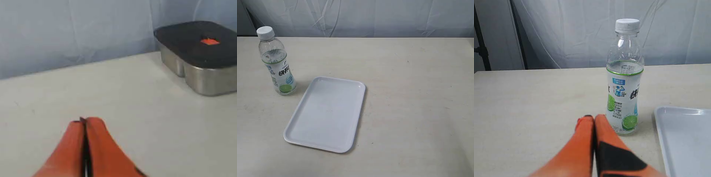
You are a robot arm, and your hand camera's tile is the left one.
1. Where is the black lid located at (207,56) left-right relative to the gripper fingers, and how far?
Something like 23.3cm to the right.
2. how far forward along the approach axis is the black lid located at (207,56) relative to the finger tips
36.8cm more.
